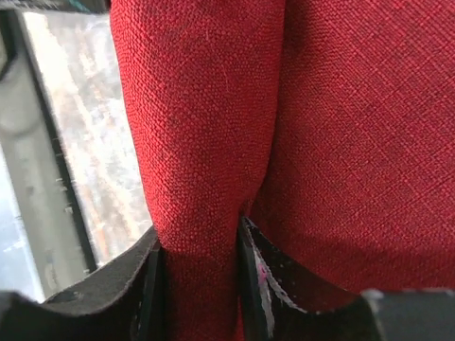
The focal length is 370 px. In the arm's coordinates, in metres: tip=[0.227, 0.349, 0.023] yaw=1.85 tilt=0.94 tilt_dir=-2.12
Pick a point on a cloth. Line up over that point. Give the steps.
Cloth: at (317, 91)
Spot straight below the gripper: (228, 217)
Offset right in the picture ≈ 0.042 m
Offset up in the picture ≈ 0.053 m
Picture right, in the arm's axes = (cos(yaw), sin(yaw)) = (cos(1.85), sin(1.85)) = (-0.276, 0.961)
Picture up, in the arm's axes = (-sin(yaw), cos(yaw)) = (-0.961, -0.276)
Move = offset right × picture right + offset up × picture up = 0.042 × (-0.276, 0.961) + 0.053 × (-0.961, -0.276) = (-0.063, 0.026) m
New position = tip + move = (0.227, 0.349) + (-0.063, 0.026) = (0.164, 0.375) m
Length of the move = √((-0.063)² + 0.026²) = 0.068 m
Lined up already (within 0.02 m)? 0.068 ≥ 0.02, so no
